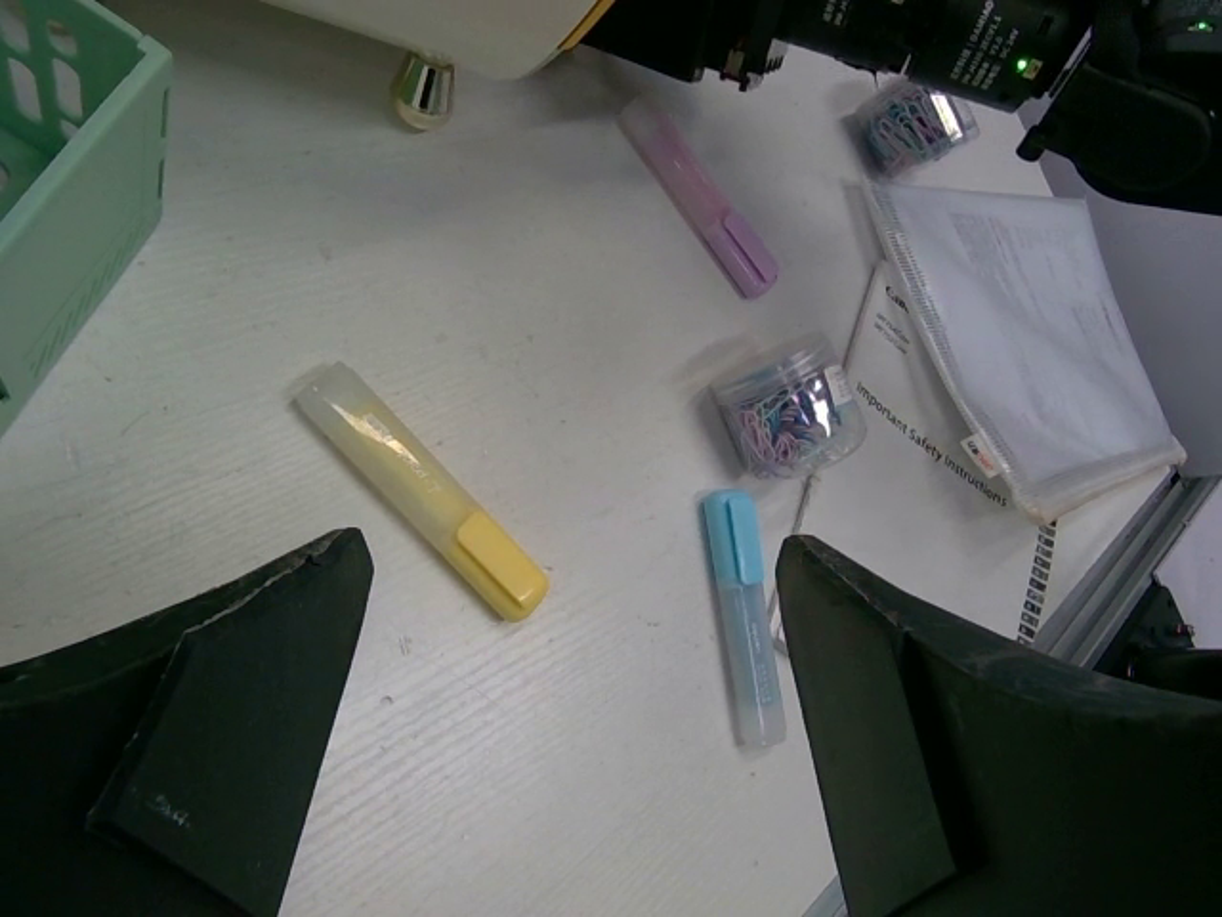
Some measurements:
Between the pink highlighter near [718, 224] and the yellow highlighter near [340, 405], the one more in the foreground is the yellow highlighter.
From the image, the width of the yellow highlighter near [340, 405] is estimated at 2 cm.
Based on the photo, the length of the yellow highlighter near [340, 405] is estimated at 12 cm.
